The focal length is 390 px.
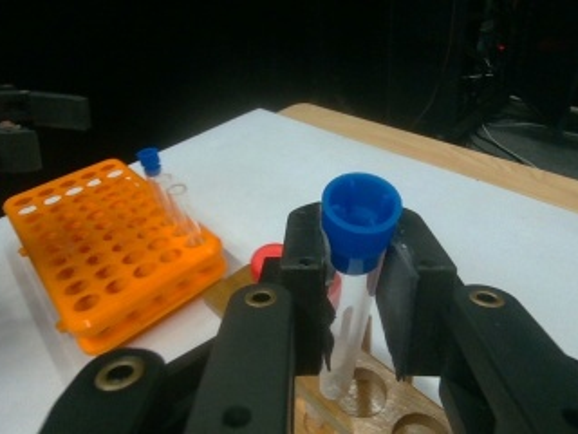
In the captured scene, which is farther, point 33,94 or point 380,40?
point 380,40

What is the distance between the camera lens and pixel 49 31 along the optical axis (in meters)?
0.888

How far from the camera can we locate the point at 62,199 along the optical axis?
417 mm

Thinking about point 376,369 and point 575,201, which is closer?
point 376,369

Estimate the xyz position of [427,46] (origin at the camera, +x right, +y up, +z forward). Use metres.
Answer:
(0.514, 0.633, 1.422)

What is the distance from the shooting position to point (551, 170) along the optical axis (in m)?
1.530

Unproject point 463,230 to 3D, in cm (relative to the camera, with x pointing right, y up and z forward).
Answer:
(16.8, -1.3, 36.8)

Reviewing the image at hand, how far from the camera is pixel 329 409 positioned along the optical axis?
6.48 inches

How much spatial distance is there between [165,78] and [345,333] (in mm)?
1188

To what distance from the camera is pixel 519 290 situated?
0.996 ft

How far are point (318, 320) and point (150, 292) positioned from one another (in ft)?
0.802

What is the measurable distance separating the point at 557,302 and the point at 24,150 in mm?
371

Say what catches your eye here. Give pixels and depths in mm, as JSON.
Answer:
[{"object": "wooden rack", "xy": [363, 398], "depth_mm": 169}, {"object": "blue cap", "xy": [353, 270], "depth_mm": 85}]

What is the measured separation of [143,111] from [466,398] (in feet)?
3.877

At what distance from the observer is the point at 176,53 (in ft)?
3.782

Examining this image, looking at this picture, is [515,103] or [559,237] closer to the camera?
[559,237]

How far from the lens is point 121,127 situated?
1.077 meters

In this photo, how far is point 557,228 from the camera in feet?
1.160
